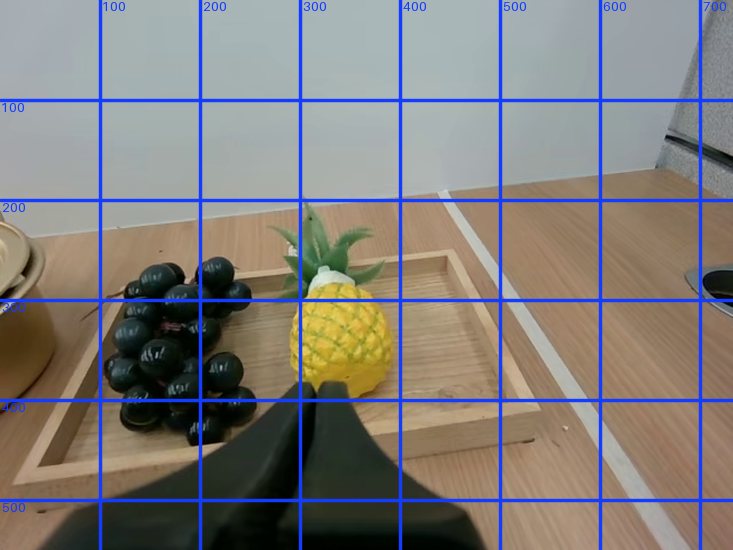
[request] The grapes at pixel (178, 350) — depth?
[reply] 9.3 in
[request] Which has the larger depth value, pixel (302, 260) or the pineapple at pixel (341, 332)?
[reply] pixel (302, 260)
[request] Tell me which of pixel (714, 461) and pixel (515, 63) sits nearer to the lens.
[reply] pixel (714, 461)
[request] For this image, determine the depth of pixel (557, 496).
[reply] 8.4 in
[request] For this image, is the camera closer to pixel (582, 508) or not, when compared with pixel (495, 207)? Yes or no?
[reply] yes
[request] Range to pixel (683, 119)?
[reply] 18.9 in
